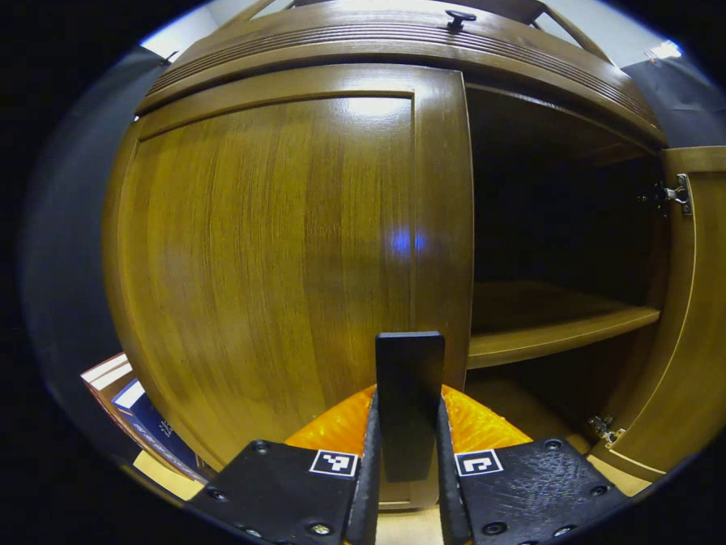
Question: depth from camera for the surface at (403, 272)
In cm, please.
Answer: About 13.2 cm.

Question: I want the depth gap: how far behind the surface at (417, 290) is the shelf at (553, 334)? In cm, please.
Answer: About 2.3 cm.

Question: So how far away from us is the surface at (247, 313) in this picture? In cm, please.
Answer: About 14.0 cm.

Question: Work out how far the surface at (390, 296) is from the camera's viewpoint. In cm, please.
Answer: About 13.4 cm.

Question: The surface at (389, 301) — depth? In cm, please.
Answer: About 13.4 cm.

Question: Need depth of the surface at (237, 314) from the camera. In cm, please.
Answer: About 14.0 cm.

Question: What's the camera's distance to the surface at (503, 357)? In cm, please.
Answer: About 13.9 cm.

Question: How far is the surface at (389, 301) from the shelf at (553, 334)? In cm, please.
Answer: About 13.3 cm.

